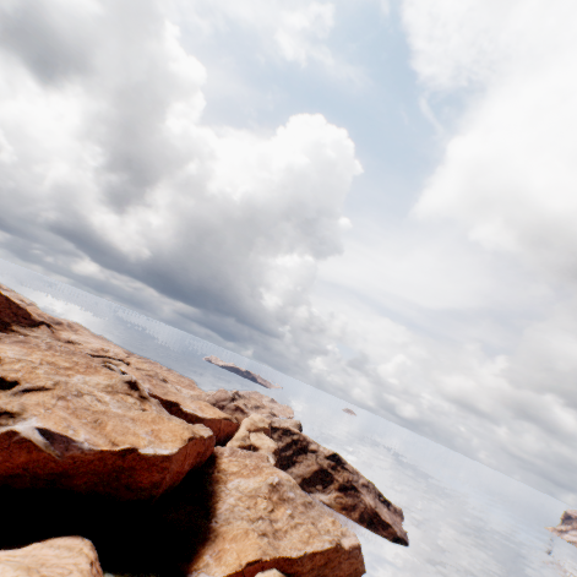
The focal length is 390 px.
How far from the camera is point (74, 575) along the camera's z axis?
22.4 m

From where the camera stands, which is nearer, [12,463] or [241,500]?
[12,463]

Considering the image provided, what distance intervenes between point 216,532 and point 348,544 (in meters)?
16.2

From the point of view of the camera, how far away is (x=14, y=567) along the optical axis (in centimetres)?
2087

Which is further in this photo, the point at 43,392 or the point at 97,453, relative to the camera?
the point at 43,392

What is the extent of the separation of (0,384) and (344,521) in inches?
2504

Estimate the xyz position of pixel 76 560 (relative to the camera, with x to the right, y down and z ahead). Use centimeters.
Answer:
(-1429, 1845, 2408)

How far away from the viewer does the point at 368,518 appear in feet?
242

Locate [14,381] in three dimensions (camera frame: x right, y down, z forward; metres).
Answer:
(-28.30, 9.89, 38.72)

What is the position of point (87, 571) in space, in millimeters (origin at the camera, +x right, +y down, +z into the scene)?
(-13386, 18967, 23736)

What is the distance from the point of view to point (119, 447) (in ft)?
115

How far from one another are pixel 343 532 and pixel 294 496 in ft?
27.3

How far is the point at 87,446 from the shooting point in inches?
1284

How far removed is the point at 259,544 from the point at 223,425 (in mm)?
36528

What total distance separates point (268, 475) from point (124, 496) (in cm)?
2369

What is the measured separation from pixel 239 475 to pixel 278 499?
8.43m

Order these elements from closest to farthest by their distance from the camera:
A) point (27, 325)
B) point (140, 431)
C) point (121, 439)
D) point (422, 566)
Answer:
point (121, 439)
point (140, 431)
point (422, 566)
point (27, 325)

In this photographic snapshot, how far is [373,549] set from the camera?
64.4 metres

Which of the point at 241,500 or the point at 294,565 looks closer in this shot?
the point at 294,565

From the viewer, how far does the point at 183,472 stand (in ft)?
149

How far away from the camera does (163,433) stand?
43.4 metres

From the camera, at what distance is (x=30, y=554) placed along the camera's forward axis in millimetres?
23404

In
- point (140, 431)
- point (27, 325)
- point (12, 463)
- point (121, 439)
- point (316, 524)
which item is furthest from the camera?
point (27, 325)
